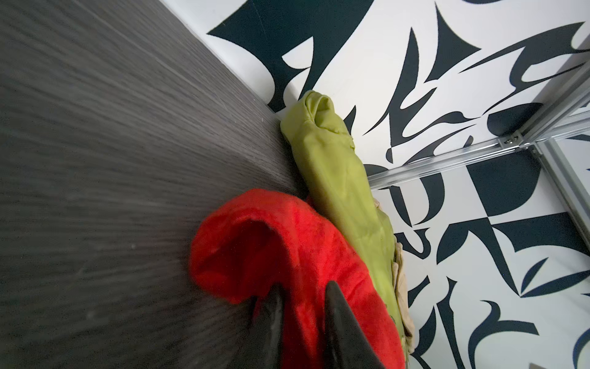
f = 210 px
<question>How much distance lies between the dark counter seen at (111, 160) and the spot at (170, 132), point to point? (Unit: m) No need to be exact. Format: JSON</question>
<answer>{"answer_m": 0.03}</answer>
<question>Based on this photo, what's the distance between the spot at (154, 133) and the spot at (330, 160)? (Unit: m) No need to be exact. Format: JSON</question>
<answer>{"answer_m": 0.13}</answer>
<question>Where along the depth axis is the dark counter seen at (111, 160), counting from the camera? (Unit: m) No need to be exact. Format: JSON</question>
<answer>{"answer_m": 0.08}</answer>
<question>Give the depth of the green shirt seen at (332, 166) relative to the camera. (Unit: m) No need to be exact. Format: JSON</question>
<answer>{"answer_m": 0.18}</answer>
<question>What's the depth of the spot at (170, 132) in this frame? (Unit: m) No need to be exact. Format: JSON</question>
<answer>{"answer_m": 0.10}</answer>
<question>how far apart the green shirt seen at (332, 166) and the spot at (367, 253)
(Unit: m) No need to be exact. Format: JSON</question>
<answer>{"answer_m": 0.08}</answer>
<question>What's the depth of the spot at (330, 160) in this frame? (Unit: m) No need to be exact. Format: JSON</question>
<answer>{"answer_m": 0.18}</answer>
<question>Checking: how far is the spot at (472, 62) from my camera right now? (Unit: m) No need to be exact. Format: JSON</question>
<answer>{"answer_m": 0.28}</answer>
